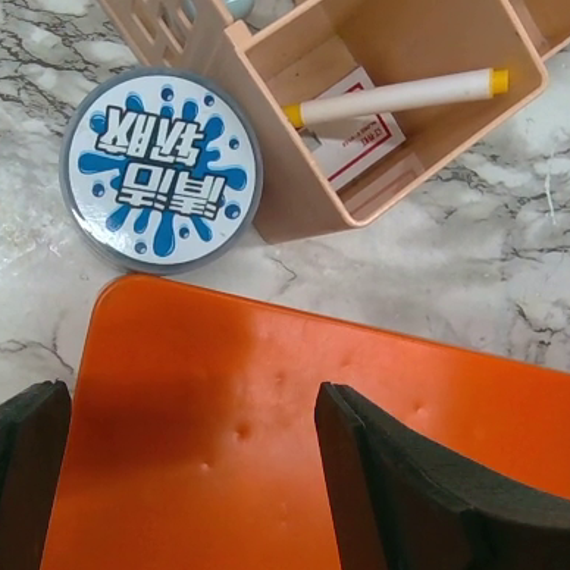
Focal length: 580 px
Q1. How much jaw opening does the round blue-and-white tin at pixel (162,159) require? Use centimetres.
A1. ~6.4 cm

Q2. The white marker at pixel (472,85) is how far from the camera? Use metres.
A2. ~0.193 m

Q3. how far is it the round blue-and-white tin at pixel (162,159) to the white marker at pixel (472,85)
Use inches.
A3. ~4.2 in

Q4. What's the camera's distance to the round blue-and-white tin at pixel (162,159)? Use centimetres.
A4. ~18.2 cm

